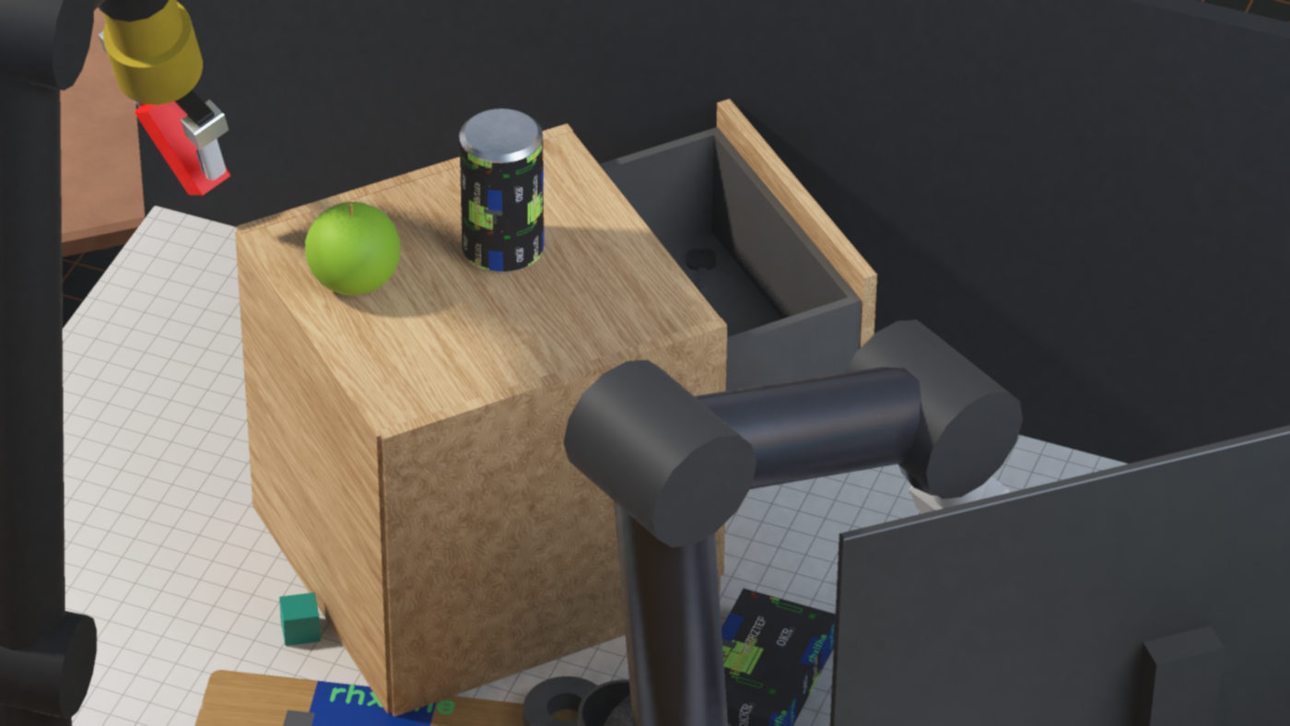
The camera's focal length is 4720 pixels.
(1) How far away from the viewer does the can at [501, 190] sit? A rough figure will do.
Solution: ~372 cm
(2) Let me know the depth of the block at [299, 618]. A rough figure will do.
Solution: ~388 cm
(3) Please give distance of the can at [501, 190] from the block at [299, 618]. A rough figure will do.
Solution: ~42 cm
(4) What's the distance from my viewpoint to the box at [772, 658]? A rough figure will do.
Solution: ~384 cm
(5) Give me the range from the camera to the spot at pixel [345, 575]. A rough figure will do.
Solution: ~382 cm
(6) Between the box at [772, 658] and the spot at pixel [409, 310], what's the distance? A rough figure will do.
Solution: ~42 cm
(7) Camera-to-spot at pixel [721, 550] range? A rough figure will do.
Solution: ~390 cm
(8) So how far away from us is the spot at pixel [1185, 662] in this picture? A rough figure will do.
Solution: ~350 cm
